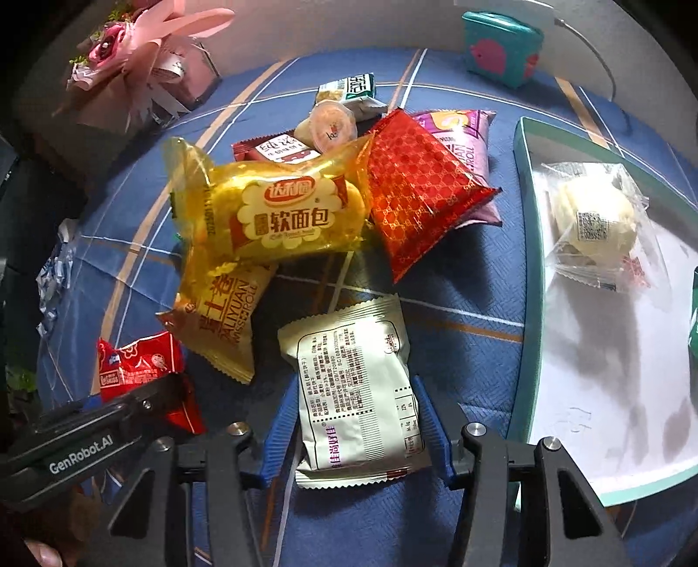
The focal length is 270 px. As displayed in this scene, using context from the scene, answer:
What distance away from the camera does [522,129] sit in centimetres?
12.0

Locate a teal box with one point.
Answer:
(501,44)

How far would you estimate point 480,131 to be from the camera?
123mm

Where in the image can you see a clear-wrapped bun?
(593, 222)

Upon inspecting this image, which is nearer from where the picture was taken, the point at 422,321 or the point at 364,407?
the point at 364,407

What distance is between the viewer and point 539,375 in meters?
0.086

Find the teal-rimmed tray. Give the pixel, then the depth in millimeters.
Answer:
[531,244], 116 millimeters

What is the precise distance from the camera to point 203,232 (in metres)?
0.092

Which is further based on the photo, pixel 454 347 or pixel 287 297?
pixel 287 297

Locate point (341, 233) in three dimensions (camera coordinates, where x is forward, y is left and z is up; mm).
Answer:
(117, 5, 33)

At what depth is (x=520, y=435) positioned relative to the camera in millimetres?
88

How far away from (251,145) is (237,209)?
0.365 ft

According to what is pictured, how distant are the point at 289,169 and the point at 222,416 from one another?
136 millimetres

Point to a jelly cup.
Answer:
(331, 127)

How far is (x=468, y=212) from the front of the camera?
9.5cm

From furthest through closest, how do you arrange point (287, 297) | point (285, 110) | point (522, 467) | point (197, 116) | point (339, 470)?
point (197, 116)
point (285, 110)
point (287, 297)
point (339, 470)
point (522, 467)

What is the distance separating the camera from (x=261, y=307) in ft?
0.497

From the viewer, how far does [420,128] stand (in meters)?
0.125

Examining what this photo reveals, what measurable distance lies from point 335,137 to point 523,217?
0.454 ft

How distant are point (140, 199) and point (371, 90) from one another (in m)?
0.296

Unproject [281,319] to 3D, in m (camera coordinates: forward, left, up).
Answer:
(0.147, 0.040, -0.007)

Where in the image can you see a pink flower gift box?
(139,65)

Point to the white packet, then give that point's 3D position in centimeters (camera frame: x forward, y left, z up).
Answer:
(353, 384), at (10.6, 0.0, -3.1)
